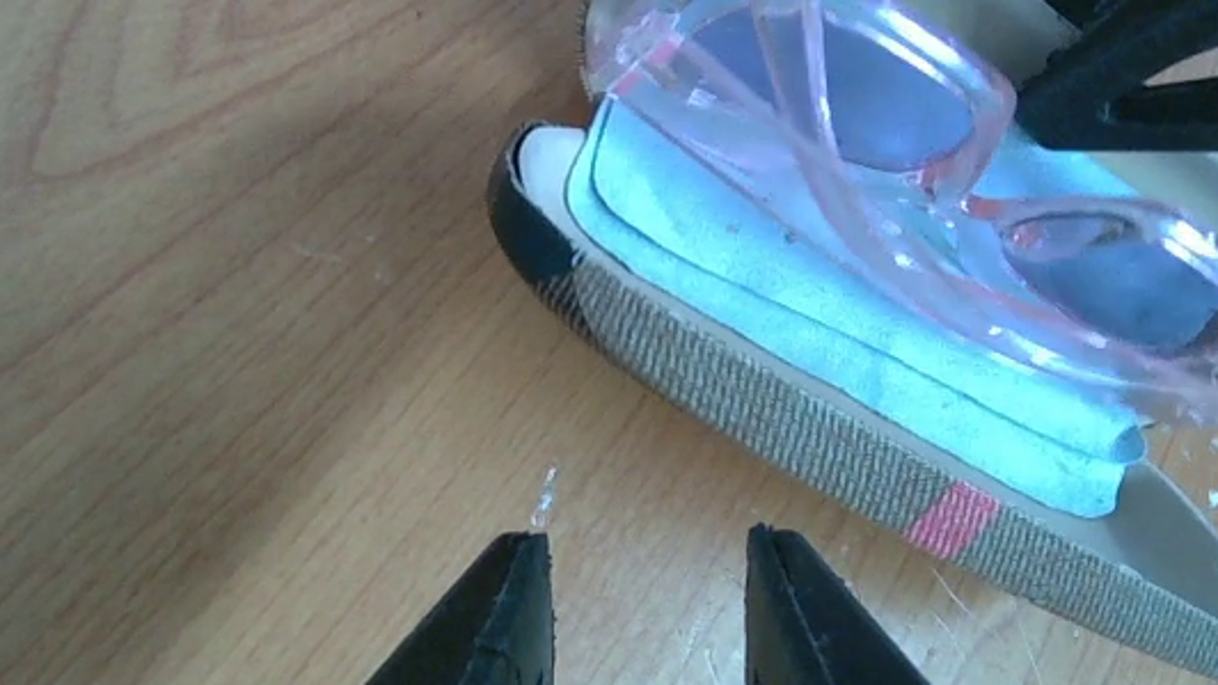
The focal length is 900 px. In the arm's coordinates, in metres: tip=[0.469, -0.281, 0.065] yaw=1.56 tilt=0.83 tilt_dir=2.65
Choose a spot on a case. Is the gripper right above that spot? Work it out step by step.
Case: at (1068, 560)
Where the gripper would land: (499, 565)
Offset right in the image ~ 0.068 m
Offset up in the image ~ 0.002 m
Image right, in the arm's axes = (cos(yaw), sin(yaw)) = (cos(1.56), sin(1.56)) = (0.011, 1.000)
Image up, in the arm's axes = (-sin(yaw), cos(yaw)) = (-1.000, 0.011)
Move = offset right * image right + offset up * image up = 0.068 * (0.011, 1.000) + 0.002 * (-1.000, 0.011) = (-0.001, 0.068) m
Target = tip + move = (0.469, -0.281) + (-0.001, 0.068) = (0.468, -0.213) m
Distance to move = sqrt((-0.001)**2 + 0.068**2) = 0.068 m
Lined up (within 0.02 m)? 0.068 >= 0.02, so no
